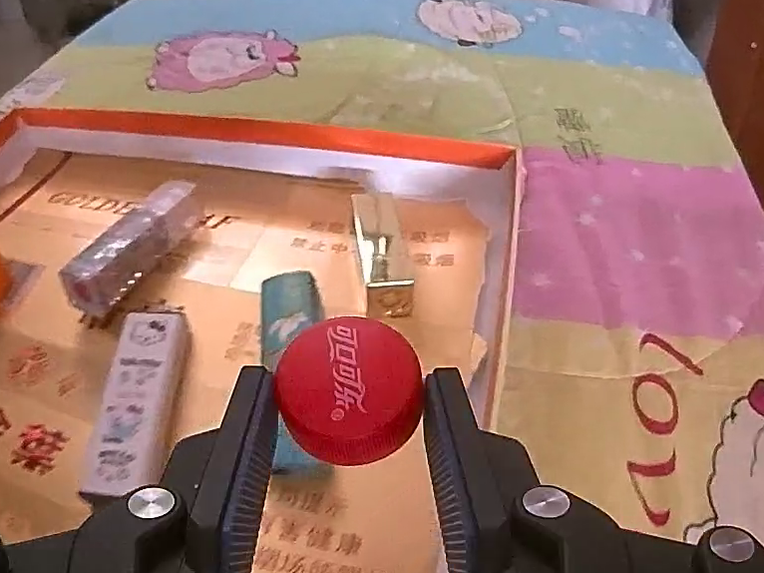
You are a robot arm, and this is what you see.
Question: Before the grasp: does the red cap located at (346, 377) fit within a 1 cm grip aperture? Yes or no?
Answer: no

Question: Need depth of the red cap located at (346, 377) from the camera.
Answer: 4.6 in

